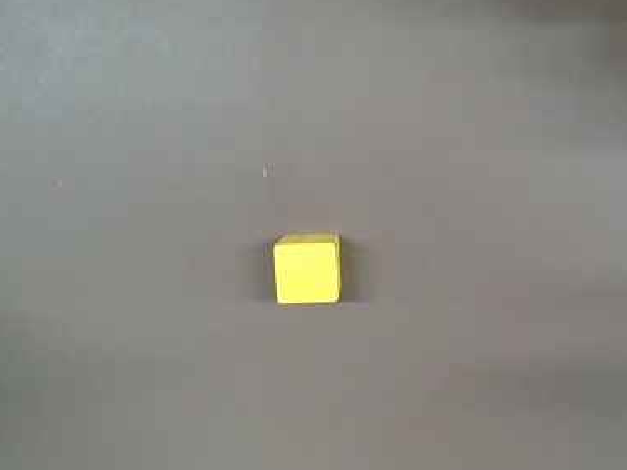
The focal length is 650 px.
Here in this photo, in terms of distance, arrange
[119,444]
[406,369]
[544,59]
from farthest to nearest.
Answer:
[119,444] → [406,369] → [544,59]

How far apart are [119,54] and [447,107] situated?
0.273 metres

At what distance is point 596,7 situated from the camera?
0.517m

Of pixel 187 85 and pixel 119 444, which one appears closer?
pixel 187 85

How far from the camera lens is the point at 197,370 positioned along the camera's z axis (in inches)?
23.61

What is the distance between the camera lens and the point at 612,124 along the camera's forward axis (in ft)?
1.737

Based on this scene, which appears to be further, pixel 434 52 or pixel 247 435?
pixel 247 435

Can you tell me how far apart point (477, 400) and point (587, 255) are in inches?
6.57

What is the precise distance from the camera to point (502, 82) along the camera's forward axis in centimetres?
53.4

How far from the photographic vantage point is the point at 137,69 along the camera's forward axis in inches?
22.15

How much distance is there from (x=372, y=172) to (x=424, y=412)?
22.7 centimetres

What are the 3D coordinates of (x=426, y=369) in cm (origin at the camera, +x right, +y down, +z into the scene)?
(10.3, 12.3, 57.8)

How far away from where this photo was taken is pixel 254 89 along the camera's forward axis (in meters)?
0.556

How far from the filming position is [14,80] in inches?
22.58

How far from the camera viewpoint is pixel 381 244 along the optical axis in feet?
1.855

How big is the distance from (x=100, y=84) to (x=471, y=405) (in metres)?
0.426

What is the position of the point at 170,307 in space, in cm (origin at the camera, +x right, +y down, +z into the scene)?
(-12.5, 6.6, 59.3)

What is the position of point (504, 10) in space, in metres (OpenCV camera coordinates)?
(0.156, -0.183, 0.525)

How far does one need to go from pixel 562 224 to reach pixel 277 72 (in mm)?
275

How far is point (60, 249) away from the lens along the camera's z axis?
1.946 feet

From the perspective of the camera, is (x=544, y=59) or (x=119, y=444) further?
(x=119, y=444)

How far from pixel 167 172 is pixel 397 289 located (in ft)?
0.726

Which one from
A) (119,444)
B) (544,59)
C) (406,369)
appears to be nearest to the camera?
(544,59)
